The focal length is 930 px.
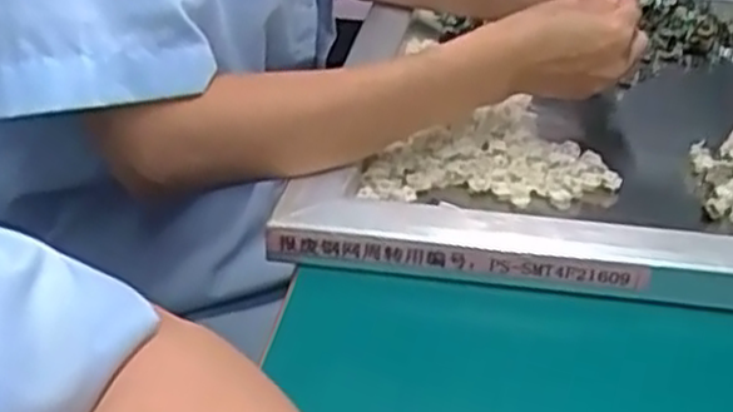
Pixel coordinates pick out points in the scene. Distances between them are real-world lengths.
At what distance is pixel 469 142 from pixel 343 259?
0.14 meters

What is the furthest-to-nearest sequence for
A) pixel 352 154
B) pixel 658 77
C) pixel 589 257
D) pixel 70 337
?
pixel 658 77, pixel 352 154, pixel 589 257, pixel 70 337

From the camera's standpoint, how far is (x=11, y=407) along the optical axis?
0.27m

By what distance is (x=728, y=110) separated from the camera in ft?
2.30

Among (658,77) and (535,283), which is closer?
(535,283)

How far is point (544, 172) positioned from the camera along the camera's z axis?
0.61 meters

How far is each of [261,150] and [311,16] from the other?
0.20m

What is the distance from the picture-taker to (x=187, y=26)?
52.5cm

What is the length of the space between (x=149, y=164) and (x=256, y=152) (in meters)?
0.06

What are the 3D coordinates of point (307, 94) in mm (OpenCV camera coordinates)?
(-34, -65, 547)

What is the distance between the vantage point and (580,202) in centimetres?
60.2

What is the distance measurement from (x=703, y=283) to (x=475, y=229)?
12.8 centimetres

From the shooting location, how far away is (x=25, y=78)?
49.1 cm

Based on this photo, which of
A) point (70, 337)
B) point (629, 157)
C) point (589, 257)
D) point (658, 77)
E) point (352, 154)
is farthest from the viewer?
point (658, 77)

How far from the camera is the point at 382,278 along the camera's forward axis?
0.53 m

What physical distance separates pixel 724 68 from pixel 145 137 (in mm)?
547

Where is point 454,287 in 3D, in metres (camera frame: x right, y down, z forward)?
(0.050, 0.046, 0.522)

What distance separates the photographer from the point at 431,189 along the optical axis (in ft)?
1.97

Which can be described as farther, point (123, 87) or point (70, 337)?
point (123, 87)

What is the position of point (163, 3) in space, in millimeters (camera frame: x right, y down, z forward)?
(-110, -111, 518)

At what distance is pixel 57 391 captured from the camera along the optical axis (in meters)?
0.28

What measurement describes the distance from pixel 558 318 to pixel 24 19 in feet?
1.07
